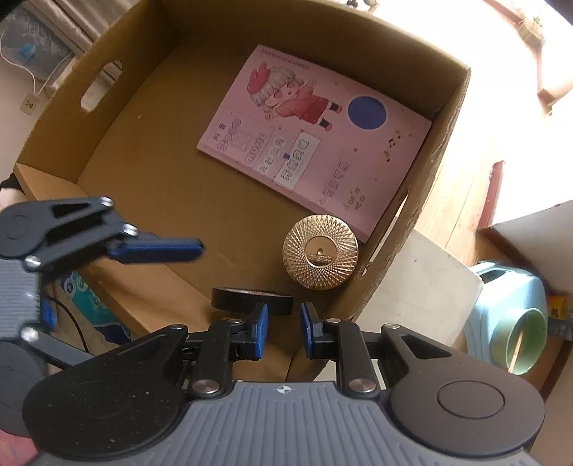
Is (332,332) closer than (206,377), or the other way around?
(206,377)

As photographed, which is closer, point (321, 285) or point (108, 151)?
point (321, 285)

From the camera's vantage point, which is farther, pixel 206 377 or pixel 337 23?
pixel 337 23

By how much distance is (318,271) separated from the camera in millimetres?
206

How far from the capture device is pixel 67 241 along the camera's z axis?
118mm

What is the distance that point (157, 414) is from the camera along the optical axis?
4.2cm

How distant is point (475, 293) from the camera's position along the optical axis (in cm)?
21.6

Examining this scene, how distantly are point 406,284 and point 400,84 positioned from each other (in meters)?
0.182

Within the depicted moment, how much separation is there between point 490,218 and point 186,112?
80.7cm

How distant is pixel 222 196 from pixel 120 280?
0.439ft

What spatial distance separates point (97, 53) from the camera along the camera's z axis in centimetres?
19.8

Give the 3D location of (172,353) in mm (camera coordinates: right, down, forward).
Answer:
(-35, 33, 72)

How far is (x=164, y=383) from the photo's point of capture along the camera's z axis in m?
0.053

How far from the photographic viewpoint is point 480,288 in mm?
218

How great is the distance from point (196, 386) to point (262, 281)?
198mm

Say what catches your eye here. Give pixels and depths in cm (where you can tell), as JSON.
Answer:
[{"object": "gold-lidded jar", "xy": [319, 251], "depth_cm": 20.7}, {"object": "pink notebook", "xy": [315, 143], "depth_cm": 23.8}, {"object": "cardboard box", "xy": [150, 54], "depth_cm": 26.4}, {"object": "black tape roll", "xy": [247, 301]}]

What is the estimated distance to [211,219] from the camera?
10.37 inches

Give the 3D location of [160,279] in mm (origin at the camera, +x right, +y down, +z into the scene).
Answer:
(-113, 31, 220)
